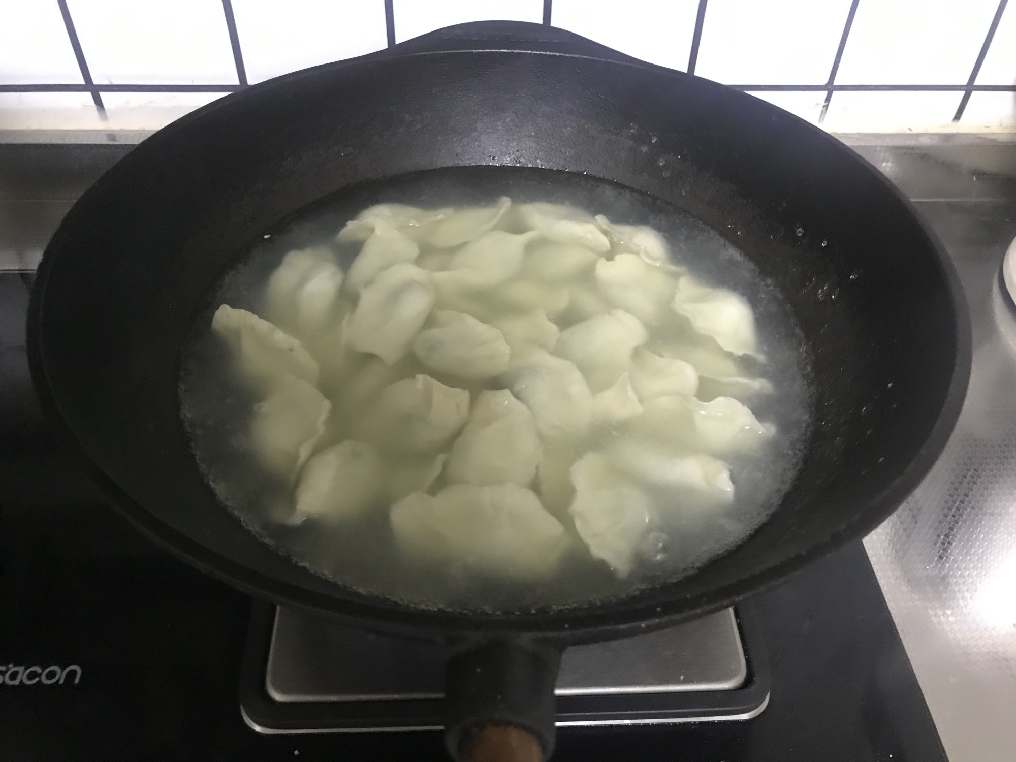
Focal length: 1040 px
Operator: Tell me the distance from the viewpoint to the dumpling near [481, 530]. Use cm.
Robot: 42.2cm
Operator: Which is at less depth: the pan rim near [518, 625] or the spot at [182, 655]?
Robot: the pan rim near [518, 625]
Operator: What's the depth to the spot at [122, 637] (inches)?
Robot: 17.0in
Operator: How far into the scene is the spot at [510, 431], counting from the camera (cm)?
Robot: 45.0cm
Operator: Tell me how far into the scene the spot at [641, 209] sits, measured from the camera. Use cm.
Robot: 57.9cm
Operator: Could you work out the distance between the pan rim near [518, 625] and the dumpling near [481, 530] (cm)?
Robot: 9.8cm
